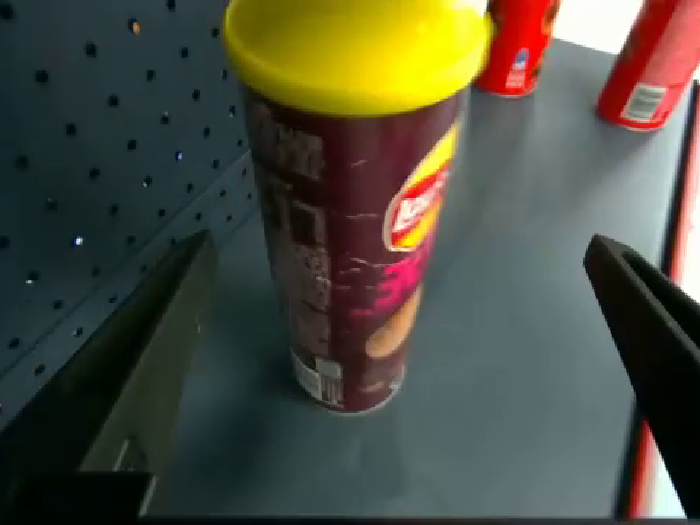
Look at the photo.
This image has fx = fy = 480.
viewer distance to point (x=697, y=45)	38.5 centimetres
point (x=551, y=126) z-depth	45.2 centimetres
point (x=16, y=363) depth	24.6 centimetres
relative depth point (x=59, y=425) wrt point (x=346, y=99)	-4.5 centimetres
